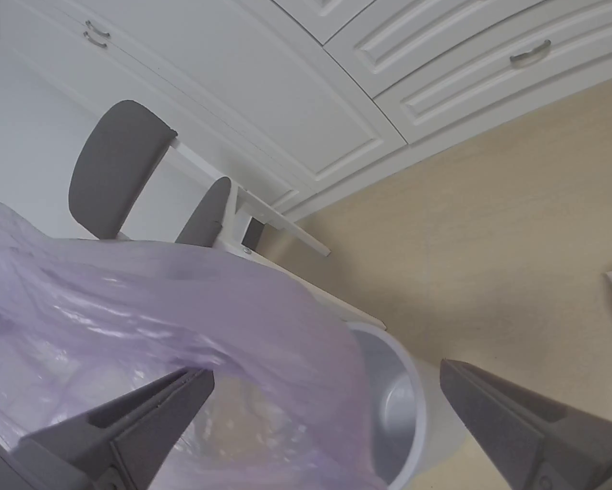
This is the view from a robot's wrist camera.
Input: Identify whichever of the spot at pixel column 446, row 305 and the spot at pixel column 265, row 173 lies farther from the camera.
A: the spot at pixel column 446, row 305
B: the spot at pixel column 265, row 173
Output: B: the spot at pixel column 265, row 173
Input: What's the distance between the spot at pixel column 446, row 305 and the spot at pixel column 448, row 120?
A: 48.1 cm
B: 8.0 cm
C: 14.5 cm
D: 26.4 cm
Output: A: 48.1 cm
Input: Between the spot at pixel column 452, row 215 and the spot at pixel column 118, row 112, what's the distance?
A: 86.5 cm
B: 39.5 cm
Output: A: 86.5 cm
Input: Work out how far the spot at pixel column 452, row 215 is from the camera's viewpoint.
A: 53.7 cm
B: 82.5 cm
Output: A: 53.7 cm
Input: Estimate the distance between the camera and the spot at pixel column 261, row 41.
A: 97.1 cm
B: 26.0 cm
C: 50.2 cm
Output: C: 50.2 cm
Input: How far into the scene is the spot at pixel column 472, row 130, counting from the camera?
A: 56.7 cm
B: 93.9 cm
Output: A: 56.7 cm
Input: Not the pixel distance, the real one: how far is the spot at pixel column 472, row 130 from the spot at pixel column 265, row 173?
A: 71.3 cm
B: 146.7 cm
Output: A: 71.3 cm
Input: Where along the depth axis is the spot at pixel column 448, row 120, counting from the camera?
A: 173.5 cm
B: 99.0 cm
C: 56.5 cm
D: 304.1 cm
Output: C: 56.5 cm
